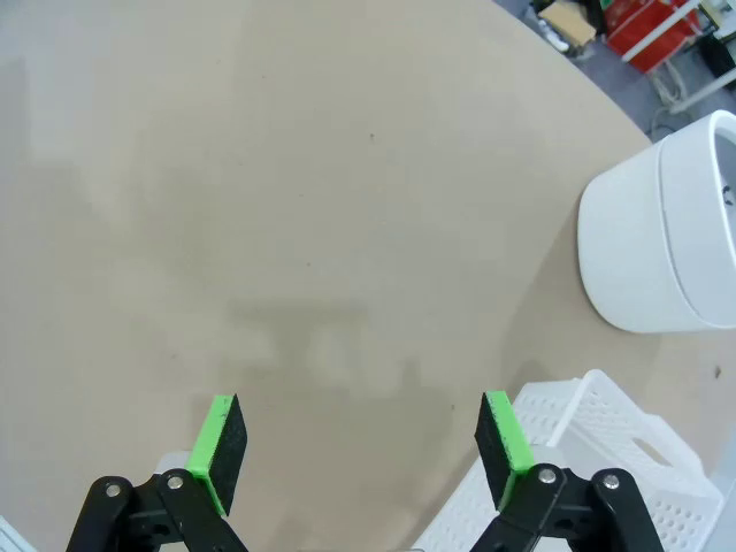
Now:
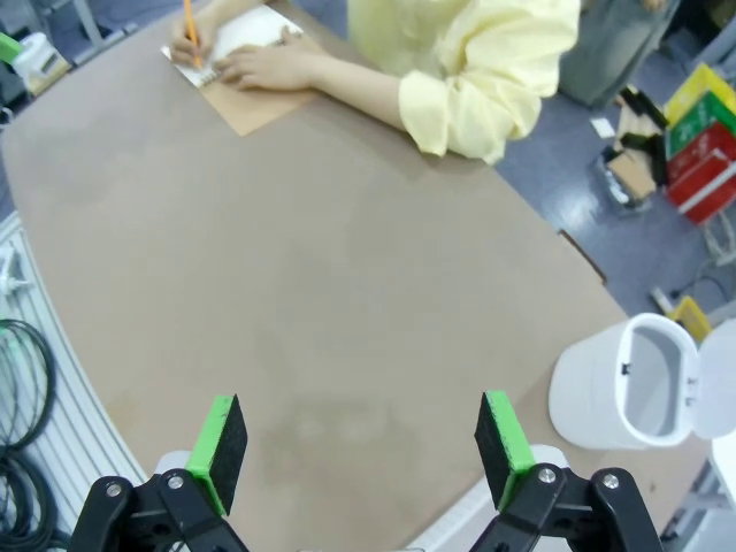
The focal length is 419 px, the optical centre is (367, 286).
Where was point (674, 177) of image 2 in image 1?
[613, 26]
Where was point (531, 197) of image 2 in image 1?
hidden
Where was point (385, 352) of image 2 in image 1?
[293, 233]
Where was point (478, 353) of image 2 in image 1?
[456, 207]
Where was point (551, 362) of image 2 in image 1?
[569, 208]
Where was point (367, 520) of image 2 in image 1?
[330, 529]
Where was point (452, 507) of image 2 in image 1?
[465, 475]
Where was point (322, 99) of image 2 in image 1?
out of view
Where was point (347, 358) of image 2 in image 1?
[228, 257]
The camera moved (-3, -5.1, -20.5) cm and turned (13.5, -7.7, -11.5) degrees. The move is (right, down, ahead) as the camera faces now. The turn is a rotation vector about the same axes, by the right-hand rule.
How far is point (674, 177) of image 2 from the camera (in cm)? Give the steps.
Same point in image 1: (613, 26)
Lens distortion: too large to triangulate
Depth ≈ 170.6 cm
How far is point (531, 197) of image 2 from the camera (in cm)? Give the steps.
Same point in image 1: hidden, so can't triangulate
Depth ≈ 166.2 cm
